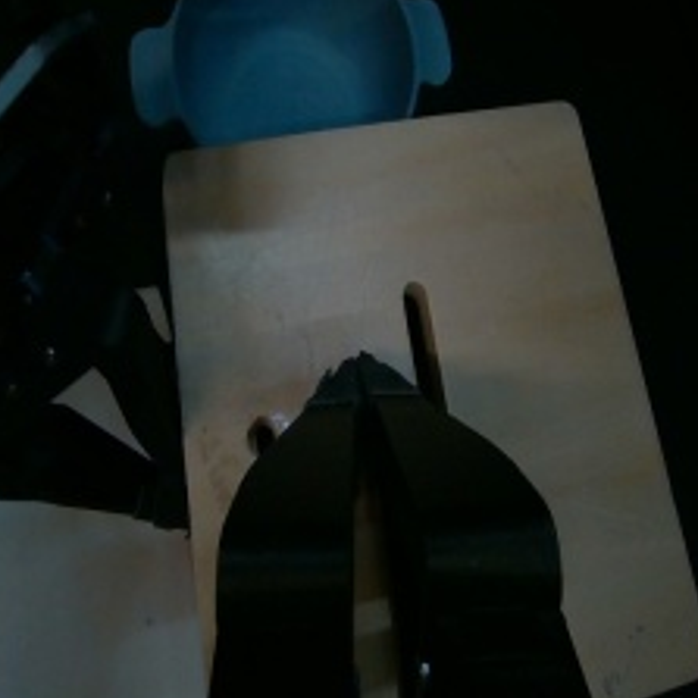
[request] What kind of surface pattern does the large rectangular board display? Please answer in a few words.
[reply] Faint wood grain
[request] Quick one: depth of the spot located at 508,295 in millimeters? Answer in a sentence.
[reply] The range from the camera to the spot located at 508,295 is 158mm.
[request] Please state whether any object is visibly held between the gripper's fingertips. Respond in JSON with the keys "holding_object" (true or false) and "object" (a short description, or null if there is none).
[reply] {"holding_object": false, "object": null}
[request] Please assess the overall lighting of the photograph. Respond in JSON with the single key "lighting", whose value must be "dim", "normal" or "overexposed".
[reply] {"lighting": "dim"}
